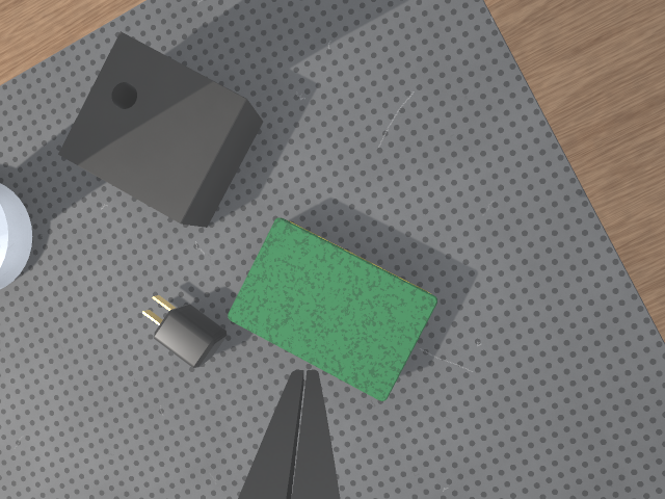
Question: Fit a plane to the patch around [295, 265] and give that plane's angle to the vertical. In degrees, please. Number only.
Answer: 90

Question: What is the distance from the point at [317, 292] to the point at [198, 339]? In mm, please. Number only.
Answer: 84

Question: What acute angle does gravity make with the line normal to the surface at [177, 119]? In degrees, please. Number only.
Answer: 0

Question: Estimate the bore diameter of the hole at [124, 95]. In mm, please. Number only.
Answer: 17

